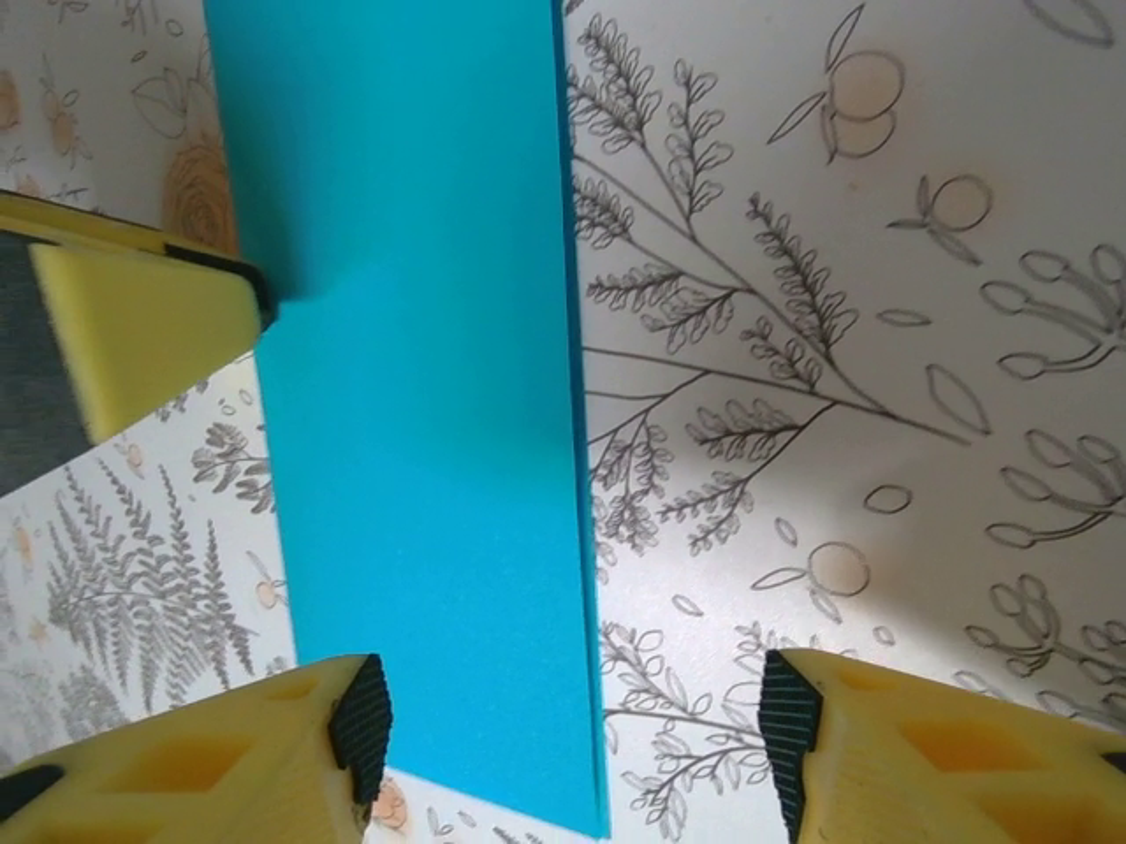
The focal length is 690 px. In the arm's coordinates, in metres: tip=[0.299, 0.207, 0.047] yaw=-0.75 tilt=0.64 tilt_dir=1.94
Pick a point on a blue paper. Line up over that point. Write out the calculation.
Blue paper: at (393, 130)
Where the gripper would land: (684, 591)
Offset right in the image ≈ -0.061 m
Offset up in the image ≈ 0.085 m
Image right, in the arm's axes = (cos(yaw), sin(yaw)) = (cos(-0.75), sin(-0.75)) = (0.732, -0.682)
Image up, in the arm's axes = (-sin(yaw), cos(yaw)) = (0.682, 0.732)
Move = offset right * image right + offset up * image up = -0.061 * (0.732, -0.682) + 0.085 * (0.682, 0.732) = (0.013, 0.104) m
Goal = tip + move = (0.299, 0.207) + (0.013, 0.104) = (0.312, 0.311) m
Length of the move = sqrt(0.013^2 + 0.104^2) = 0.105 m
Lined up to begin with (within 0.02 m)? 0.105 >= 0.02, so no
